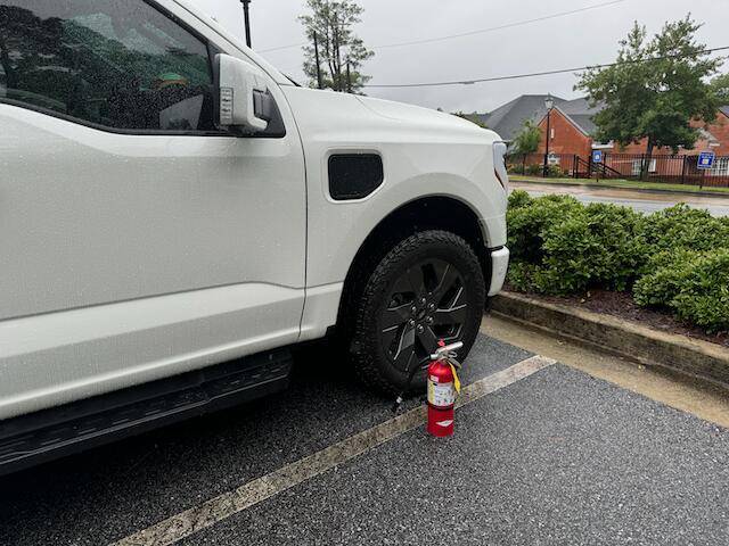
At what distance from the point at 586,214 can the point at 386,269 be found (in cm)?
226

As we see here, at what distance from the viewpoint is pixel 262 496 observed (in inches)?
73.7

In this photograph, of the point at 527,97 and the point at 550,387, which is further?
the point at 527,97

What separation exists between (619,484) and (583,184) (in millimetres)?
26631

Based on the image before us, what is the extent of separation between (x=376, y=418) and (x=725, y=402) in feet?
5.91

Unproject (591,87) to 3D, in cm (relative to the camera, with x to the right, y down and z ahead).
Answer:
(1512, -1239, 3194)

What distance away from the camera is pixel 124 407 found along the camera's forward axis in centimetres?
167

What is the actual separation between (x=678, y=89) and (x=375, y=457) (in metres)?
35.6

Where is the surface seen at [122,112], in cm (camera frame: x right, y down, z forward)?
(-79, -53, 158)

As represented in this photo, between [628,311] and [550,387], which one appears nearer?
[550,387]

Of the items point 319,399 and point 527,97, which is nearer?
point 319,399

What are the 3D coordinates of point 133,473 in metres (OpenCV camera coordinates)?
(-0.96, 0.84, 2.00)

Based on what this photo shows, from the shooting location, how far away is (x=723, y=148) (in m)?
39.4

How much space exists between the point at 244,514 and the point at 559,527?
3.75ft

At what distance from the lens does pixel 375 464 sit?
6.75 ft

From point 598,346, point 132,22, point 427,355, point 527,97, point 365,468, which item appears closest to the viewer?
point 132,22

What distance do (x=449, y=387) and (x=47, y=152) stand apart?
5.72ft

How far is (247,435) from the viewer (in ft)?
7.43

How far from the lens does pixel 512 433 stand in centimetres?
225

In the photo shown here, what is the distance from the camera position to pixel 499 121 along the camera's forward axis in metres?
54.1

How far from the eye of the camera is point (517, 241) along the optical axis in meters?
4.01

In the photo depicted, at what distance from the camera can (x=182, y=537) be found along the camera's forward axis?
5.53 feet

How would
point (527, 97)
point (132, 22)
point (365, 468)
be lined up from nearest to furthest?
1. point (132, 22)
2. point (365, 468)
3. point (527, 97)
